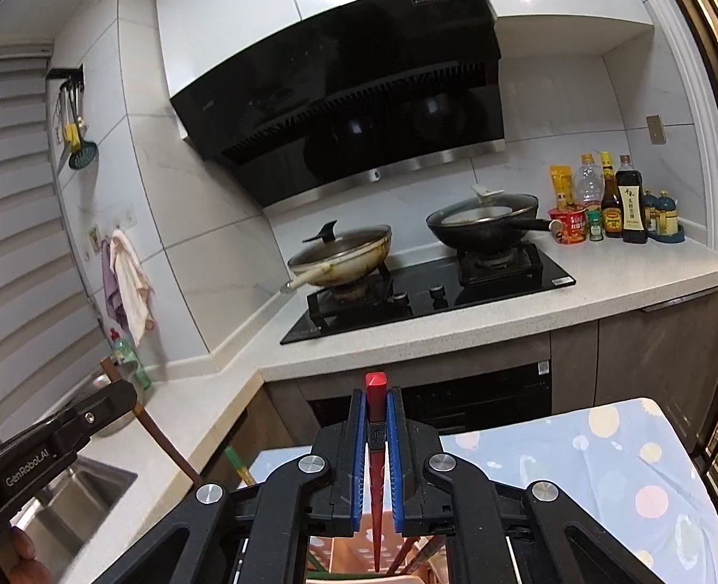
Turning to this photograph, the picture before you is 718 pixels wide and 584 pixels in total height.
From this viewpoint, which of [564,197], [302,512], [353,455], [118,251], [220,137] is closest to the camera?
[302,512]

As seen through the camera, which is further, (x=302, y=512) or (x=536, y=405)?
(x=536, y=405)

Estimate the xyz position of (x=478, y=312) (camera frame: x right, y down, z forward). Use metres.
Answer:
(0.253, 0.042, 0.672)

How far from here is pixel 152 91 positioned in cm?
69.9

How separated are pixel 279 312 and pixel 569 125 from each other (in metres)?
1.244

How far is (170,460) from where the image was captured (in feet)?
1.604

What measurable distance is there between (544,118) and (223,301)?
1.218 metres

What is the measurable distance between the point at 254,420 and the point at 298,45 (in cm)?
92.3

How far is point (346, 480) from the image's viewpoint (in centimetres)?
7.1

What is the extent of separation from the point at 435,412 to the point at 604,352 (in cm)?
42.3

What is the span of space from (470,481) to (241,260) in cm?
107.0

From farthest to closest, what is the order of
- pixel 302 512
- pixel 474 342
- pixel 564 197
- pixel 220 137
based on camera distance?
pixel 564 197
pixel 220 137
pixel 474 342
pixel 302 512

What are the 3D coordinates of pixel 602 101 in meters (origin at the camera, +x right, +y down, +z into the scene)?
(0.872, -0.731, 0.817)

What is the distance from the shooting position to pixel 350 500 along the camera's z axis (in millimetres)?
64

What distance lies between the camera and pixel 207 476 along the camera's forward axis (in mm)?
513

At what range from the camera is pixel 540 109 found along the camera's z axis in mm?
904

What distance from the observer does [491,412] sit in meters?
0.693

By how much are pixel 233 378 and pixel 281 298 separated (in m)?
0.486

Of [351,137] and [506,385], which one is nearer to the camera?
[506,385]

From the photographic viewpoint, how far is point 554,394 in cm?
64.3

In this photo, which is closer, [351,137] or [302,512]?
[302,512]

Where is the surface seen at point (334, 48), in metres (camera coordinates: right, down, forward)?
(-0.070, -0.605, 0.657)

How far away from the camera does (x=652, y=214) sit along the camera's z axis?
696 mm
